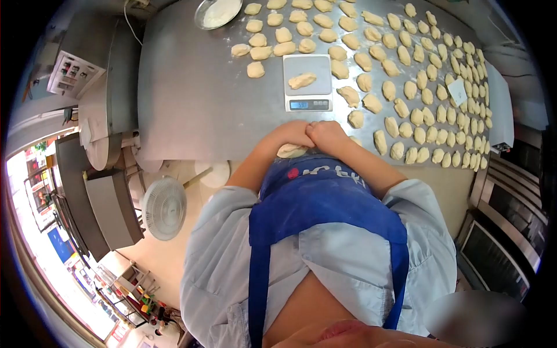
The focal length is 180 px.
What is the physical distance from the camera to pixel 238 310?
0.154 meters

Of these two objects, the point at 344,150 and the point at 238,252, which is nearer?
the point at 238,252

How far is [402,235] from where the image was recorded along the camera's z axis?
180mm

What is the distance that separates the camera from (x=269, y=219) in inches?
9.41

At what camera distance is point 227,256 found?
21.4cm

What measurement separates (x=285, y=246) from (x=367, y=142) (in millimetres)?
482

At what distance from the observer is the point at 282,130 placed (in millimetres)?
441

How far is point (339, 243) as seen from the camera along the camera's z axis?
0.195 metres

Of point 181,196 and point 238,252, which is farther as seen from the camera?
point 181,196

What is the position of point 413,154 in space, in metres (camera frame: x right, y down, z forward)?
(0.480, -0.059, 0.513)

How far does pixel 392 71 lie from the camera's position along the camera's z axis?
0.440 m

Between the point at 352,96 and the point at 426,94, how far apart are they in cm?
30.9

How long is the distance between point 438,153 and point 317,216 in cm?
66.9

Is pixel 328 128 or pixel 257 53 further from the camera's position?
pixel 257 53

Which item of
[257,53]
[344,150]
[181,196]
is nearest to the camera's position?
[344,150]

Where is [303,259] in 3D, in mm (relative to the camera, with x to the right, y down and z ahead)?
(26, 98, 181)

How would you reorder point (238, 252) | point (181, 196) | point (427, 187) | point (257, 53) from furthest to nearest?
point (181, 196)
point (257, 53)
point (427, 187)
point (238, 252)

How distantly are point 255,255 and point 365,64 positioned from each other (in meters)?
0.593

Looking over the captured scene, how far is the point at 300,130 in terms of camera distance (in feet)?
1.519

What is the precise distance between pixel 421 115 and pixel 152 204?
1175 mm

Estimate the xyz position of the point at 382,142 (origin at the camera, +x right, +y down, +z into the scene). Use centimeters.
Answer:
(33.9, -9.5, 51.9)

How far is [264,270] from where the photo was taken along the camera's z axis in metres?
0.180

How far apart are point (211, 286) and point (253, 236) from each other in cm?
9.1
